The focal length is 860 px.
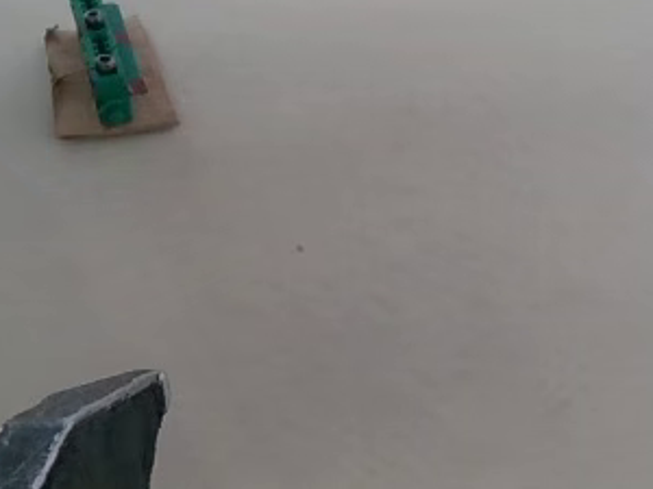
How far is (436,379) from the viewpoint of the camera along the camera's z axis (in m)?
0.171

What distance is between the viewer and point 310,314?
182 mm

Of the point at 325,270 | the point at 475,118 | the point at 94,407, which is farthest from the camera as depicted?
the point at 475,118

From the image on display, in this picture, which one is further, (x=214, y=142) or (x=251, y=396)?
(x=214, y=142)

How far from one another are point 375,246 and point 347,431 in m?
0.051

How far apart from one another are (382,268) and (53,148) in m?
0.088

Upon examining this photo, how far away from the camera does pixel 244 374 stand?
17.0 cm

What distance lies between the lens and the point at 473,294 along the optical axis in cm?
18.8

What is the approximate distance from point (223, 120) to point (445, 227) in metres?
0.066

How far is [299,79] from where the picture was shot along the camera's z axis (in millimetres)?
242

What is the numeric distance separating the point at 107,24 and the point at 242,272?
0.282 ft

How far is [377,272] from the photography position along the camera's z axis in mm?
192

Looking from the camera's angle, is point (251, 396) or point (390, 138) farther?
point (390, 138)

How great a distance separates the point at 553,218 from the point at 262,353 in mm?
80

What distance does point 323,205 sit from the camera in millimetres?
206

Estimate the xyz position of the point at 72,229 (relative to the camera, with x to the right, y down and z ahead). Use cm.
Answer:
(-5.6, -0.3, 19.8)

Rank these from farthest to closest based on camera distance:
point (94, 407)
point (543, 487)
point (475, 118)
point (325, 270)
point (475, 118)
point (325, 270)
point (543, 487)
point (94, 407)

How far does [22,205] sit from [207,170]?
4.3 cm

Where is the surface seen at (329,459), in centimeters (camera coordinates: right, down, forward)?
(0.1, 4.0, 15.7)

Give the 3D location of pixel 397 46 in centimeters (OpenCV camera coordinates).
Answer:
(2.2, -5.8, 25.5)

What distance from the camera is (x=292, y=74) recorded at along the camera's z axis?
0.243 m

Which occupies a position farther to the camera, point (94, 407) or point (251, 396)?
point (251, 396)

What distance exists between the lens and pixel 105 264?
191 mm
